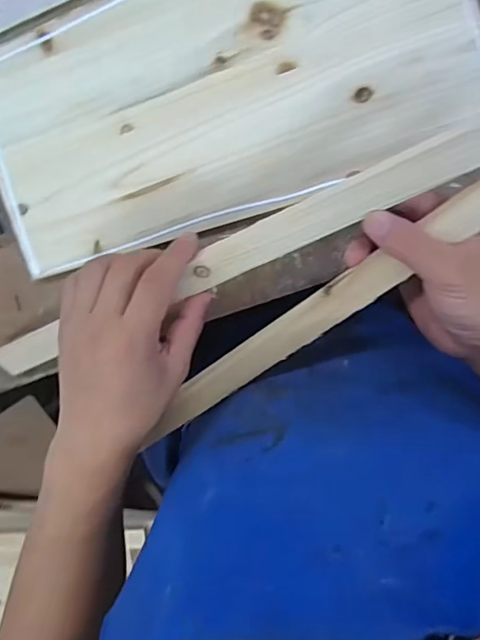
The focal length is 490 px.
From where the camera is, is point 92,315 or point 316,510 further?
point 92,315

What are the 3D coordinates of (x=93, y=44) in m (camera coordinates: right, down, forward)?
(-0.124, -0.233, 0.393)

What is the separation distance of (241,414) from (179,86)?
10.65 inches

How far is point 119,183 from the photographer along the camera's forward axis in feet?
1.36

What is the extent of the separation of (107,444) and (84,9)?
349 mm

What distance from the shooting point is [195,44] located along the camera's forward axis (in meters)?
0.39

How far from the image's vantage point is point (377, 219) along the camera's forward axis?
303 millimetres

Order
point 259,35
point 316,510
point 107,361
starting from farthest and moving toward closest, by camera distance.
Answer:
point 259,35 → point 107,361 → point 316,510

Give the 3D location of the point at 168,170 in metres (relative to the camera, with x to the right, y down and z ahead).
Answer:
(-0.061, -0.129, 0.410)

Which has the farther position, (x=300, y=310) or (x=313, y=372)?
(x=313, y=372)

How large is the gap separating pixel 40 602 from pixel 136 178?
317 millimetres

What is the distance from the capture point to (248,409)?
0.37 meters

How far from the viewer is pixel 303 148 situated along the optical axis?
0.39 metres

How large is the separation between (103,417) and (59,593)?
0.412ft

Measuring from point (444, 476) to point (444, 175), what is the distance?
0.575 ft

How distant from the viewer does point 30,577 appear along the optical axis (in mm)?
368

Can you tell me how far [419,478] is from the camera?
11.23 inches

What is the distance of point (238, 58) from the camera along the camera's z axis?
383mm

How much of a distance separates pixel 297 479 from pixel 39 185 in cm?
31.9

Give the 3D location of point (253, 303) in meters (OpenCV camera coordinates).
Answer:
(0.011, -0.016, 0.430)

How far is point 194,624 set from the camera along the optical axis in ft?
0.80

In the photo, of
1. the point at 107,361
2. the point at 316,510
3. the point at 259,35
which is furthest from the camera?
the point at 259,35

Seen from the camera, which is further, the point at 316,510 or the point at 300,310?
the point at 300,310
